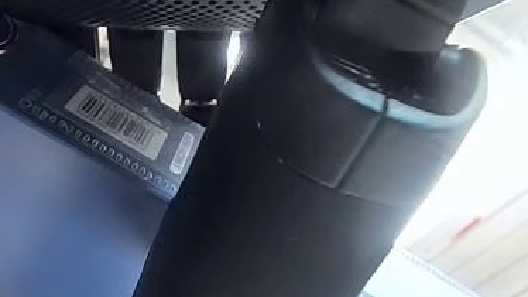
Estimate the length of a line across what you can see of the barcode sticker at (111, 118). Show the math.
Actual size ≈ 2.4 cm
Opposite edges: (74, 96), (161, 147)
Apparent size = √((161 - 74)² + (147 - 96)²) = 101 px
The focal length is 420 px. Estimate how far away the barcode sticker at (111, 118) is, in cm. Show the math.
Depth = focal length × actual size / apparent size = 420 × 2.4 / 101 = 10.0 cm
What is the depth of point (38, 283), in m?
0.14
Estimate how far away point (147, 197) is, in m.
0.09
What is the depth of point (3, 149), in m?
0.10
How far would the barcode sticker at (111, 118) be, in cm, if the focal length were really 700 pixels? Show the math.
Depth = focal length × actual size / apparent size = 700 × 2.4 / 101 = 16.6 cm
